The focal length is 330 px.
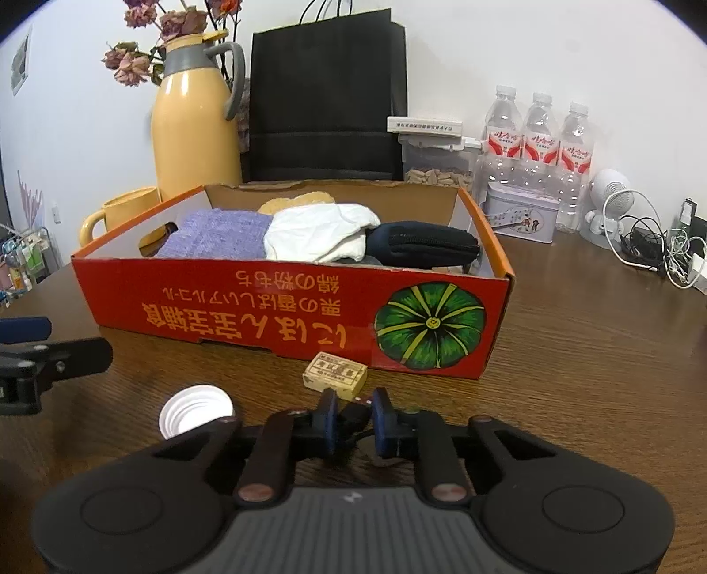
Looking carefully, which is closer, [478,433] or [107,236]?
[478,433]

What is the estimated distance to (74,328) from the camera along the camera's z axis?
9.16 inches

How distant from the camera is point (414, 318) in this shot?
168mm

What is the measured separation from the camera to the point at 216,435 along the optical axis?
7.8 cm

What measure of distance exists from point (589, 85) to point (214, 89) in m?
0.59

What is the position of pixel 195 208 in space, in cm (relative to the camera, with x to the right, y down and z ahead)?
(-19.6, -13.7, 35.8)

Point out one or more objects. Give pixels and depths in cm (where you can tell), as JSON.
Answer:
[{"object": "black cable", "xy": [354, 412]}, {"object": "red box", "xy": [283, 310], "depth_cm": 18.0}]

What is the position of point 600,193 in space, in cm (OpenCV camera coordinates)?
(38.7, -19.7, 38.0)

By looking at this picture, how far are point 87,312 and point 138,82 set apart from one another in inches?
17.44

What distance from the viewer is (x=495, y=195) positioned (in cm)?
39.0

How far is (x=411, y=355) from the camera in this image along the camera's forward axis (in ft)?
0.60

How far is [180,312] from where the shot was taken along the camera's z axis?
0.650 feet

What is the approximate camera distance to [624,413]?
6.06 inches

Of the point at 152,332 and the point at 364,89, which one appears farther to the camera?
the point at 364,89

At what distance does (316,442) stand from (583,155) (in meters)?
0.54

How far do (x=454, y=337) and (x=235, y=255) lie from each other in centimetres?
16.3

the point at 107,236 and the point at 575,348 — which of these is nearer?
the point at 575,348

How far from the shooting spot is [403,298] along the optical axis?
16.2 centimetres
